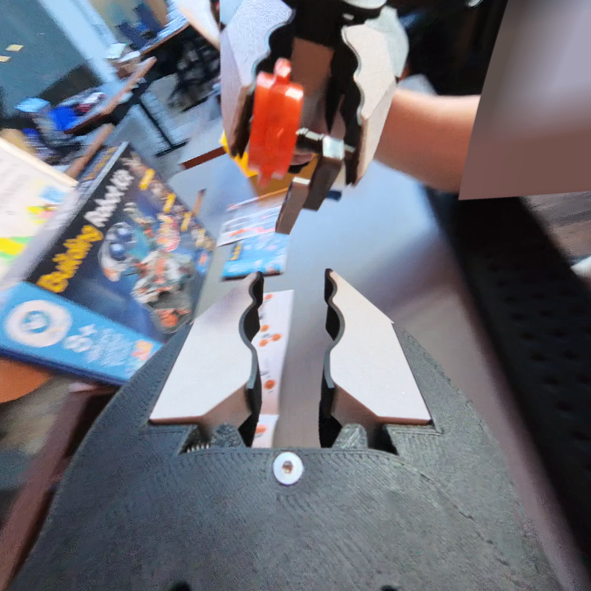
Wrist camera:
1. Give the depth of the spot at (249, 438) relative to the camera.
Around 0.292m.
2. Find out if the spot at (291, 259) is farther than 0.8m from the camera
no
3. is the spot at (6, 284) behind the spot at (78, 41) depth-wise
no
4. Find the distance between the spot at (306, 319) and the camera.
I'd say 0.365m.
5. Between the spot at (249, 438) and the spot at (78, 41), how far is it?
Roughly 7.159m.
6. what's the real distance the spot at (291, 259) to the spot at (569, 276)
Around 0.344m, point to point.
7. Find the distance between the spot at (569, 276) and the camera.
It's about 0.257m away.
